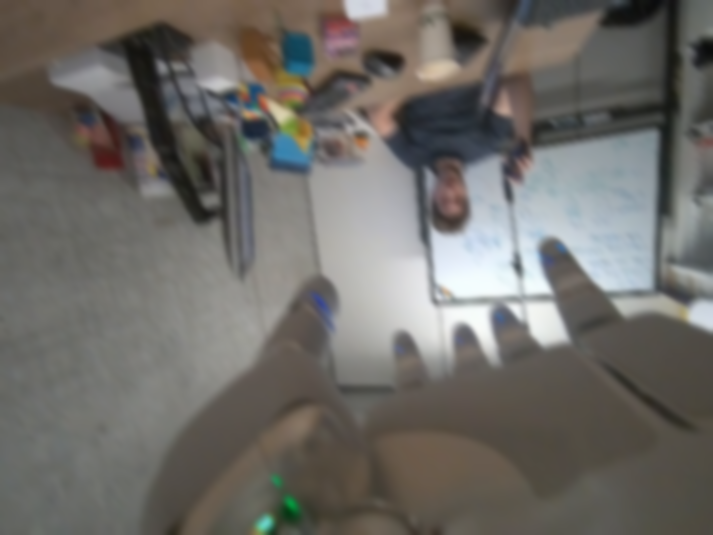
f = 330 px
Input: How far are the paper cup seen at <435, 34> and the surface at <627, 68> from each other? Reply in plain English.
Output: My estimate is 1.72 m.
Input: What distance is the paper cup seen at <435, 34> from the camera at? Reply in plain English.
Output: 0.67 m.
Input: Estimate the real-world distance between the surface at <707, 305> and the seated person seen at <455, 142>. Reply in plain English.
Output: I get 1.26 m.
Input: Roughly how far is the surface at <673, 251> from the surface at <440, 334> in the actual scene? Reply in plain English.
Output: It comes to 1.37 m.
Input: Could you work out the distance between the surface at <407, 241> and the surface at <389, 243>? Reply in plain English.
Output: About 0.13 m.
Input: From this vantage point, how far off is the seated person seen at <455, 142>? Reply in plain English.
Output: 1.48 m or so.
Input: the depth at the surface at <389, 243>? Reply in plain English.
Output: Approximately 2.34 m.
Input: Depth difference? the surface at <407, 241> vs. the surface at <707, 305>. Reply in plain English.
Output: 0.99 m more distance.
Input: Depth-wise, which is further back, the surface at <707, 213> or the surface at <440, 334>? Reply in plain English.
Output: the surface at <440, 334>
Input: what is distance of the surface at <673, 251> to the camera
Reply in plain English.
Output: 1.64 m, roughly.
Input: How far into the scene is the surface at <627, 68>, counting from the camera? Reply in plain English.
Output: Roughly 1.70 m from the viewpoint.
